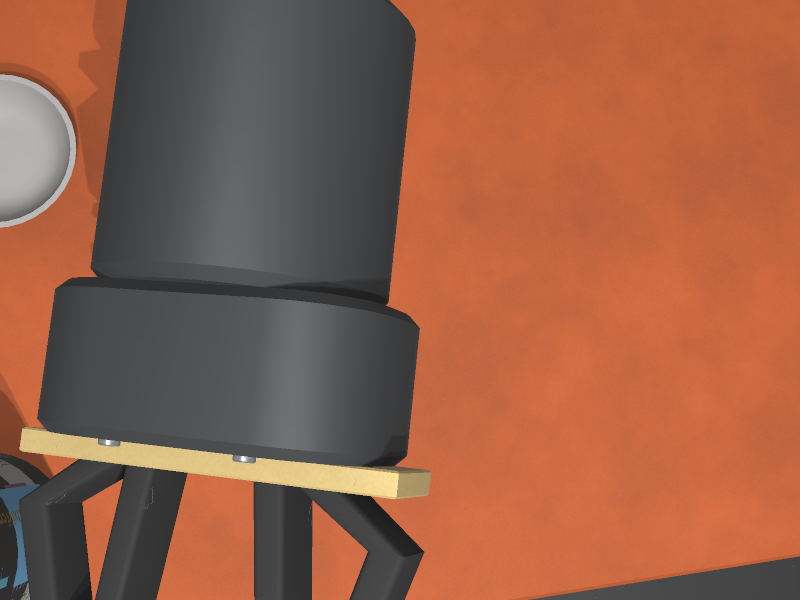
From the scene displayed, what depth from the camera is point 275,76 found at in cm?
22.9

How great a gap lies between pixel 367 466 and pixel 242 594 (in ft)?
1.134

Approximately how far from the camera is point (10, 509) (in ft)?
1.521

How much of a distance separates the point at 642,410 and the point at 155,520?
37.0cm

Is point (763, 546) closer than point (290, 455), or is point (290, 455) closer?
point (290, 455)

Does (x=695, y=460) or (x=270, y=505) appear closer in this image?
(x=270, y=505)

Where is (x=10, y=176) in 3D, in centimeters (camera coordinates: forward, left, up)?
(57.0, 20.8, 6.6)

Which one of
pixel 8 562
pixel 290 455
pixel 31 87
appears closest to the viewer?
pixel 290 455

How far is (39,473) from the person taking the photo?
1.779 feet

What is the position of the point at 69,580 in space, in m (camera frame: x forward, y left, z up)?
(0.261, 0.081, -0.069)

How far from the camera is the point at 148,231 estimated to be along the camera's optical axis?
0.751ft

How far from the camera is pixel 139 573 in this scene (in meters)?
0.254

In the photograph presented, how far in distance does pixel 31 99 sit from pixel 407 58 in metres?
0.370

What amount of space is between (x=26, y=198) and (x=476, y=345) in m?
0.252

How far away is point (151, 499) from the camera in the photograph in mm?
252

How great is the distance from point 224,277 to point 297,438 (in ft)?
0.123

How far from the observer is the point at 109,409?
0.233 meters

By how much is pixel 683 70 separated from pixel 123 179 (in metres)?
0.437

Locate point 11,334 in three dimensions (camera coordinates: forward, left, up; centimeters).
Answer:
(56.3, 20.5, -1.8)

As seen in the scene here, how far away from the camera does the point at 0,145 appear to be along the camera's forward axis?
0.572m

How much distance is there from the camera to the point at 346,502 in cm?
23.5

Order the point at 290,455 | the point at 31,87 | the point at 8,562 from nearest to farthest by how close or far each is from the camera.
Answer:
the point at 290,455 → the point at 8,562 → the point at 31,87
